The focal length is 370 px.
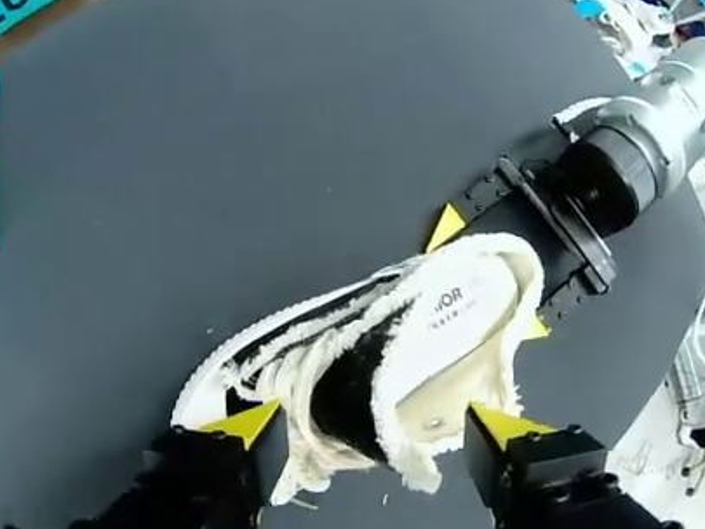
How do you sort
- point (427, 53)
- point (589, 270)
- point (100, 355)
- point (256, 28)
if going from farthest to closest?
point (427, 53) → point (256, 28) → point (589, 270) → point (100, 355)

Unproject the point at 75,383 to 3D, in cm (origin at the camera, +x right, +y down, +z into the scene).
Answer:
(-20.0, 8.2, 19.8)

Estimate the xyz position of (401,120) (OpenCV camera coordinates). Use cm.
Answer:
(3.9, -12.1, 29.0)

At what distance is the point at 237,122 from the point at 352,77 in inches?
4.21

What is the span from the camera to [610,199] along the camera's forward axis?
0.19m

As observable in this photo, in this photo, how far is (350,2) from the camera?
318 mm

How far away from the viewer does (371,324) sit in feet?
0.54

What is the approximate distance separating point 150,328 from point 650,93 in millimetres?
426

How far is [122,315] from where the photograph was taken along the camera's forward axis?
0.22m

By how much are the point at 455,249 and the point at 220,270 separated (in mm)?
153

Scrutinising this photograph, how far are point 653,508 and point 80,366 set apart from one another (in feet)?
7.39

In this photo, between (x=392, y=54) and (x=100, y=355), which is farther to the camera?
(x=392, y=54)

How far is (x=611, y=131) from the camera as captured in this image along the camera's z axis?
19.0cm

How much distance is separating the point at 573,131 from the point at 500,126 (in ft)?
0.24

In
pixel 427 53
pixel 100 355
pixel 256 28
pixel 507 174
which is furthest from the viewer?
pixel 427 53

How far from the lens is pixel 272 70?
0.28 metres

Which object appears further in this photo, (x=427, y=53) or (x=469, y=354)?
(x=427, y=53)

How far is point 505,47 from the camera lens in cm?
34.8

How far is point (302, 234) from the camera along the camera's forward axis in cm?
25.3

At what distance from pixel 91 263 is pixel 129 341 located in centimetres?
6.5

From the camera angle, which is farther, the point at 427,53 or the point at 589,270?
the point at 427,53

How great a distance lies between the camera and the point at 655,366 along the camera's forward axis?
0.29 meters

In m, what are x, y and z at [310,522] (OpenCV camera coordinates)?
(-0.032, 0.178, 0.208)
